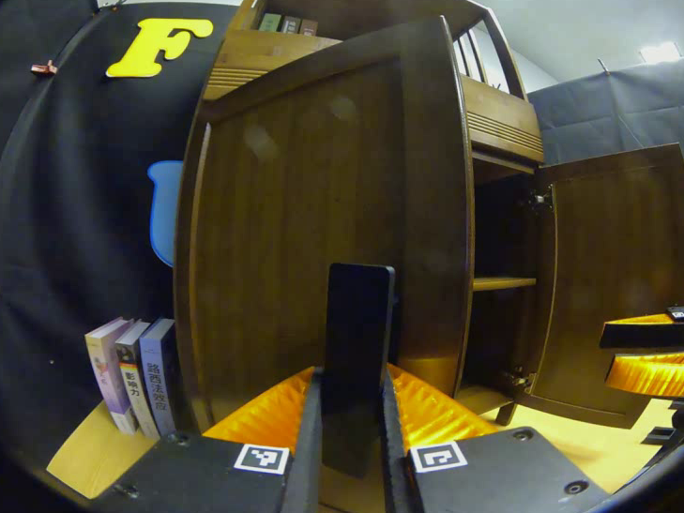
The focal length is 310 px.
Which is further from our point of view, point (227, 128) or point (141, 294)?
point (141, 294)

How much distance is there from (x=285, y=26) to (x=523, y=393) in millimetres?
1051

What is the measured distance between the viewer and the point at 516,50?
1522 mm

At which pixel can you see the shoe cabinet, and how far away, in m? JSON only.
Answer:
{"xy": [498, 123], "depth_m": 0.407}

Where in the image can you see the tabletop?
(93, 449)

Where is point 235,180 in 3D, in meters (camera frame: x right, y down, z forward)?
(-0.097, -0.076, 0.250)

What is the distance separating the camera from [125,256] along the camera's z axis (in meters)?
0.60

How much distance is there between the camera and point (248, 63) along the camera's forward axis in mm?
293

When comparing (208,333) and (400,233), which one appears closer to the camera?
(400,233)

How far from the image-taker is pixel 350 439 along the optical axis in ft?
0.37

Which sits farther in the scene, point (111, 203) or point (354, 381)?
point (111, 203)

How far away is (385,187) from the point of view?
6.42 inches

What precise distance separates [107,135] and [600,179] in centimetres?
107.6

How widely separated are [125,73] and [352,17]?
678 mm

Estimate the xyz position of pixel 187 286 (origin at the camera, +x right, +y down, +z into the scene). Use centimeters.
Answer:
(-16.6, 4.0, 29.2)

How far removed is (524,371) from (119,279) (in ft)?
3.03

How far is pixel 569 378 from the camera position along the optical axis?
37.2 cm

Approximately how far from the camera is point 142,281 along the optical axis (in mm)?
624

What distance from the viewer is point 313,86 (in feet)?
0.64
